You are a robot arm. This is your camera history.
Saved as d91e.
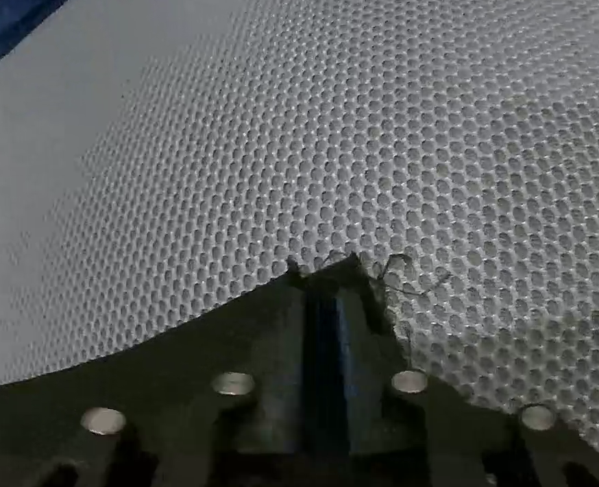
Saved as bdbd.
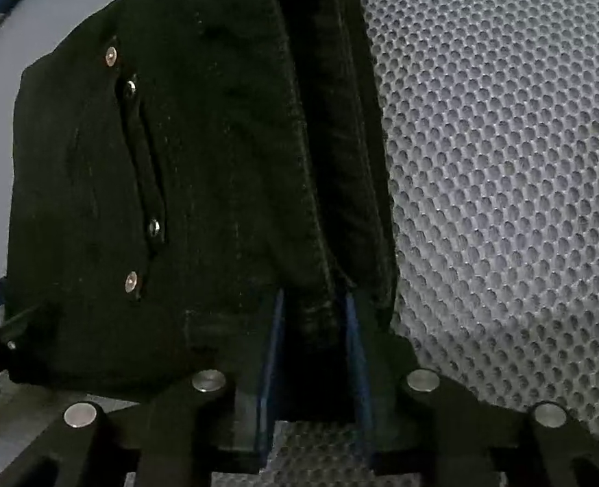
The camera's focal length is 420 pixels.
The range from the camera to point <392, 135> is 161mm.
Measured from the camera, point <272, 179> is 130mm away.
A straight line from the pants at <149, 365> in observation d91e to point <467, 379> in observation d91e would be 106mm long.
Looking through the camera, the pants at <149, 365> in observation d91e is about 140mm away.
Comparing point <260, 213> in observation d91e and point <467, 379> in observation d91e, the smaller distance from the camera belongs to point <467, 379> in observation d91e.
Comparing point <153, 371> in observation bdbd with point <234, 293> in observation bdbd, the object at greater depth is point <153, 371> in observation bdbd.
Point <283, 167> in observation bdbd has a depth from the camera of 128mm.
